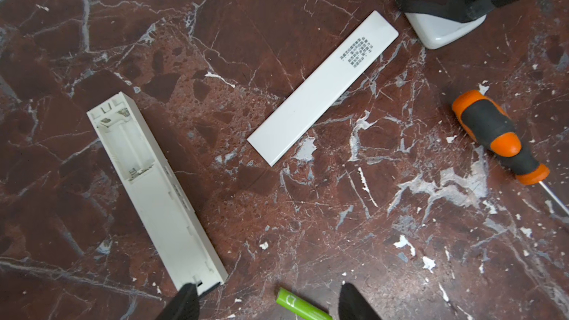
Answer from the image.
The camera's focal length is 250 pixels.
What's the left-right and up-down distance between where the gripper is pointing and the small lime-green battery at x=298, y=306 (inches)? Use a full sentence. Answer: To line the gripper up with the small lime-green battery at x=298, y=306, it should move 0.9 inches to the right and 3.3 inches down.
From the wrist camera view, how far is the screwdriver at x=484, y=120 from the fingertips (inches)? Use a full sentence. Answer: The straight-line distance between the gripper tips and the screwdriver at x=484, y=120 is 7.9 inches.
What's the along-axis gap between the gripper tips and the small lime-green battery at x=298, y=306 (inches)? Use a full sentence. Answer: The approach-axis offset between the TCP and the small lime-green battery at x=298, y=306 is 2.1 inches.
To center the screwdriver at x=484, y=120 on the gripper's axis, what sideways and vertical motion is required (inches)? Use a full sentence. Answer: The gripper should go 6.4 inches to the right and 1.0 inches up.
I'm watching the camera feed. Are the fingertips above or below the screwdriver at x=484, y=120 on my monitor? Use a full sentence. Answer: The fingertips appear below the screwdriver at x=484, y=120 in the picture.
